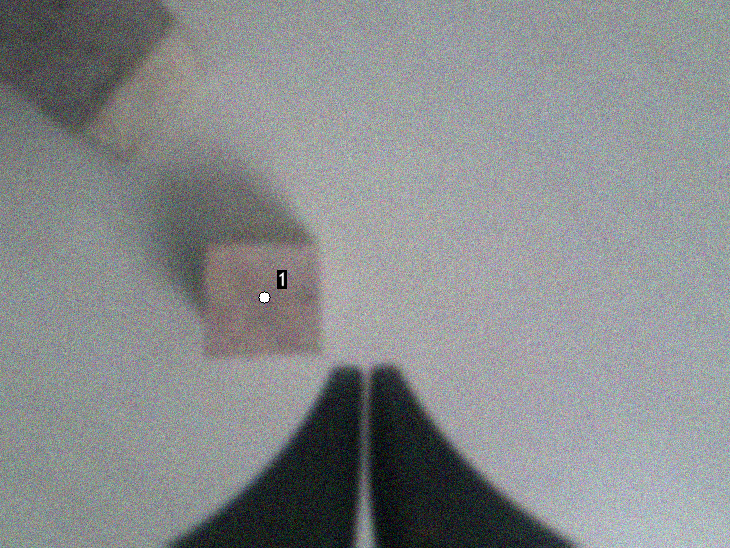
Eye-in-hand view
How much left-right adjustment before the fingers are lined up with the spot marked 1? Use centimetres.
left by 3.1
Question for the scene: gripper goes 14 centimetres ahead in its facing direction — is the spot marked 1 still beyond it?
no
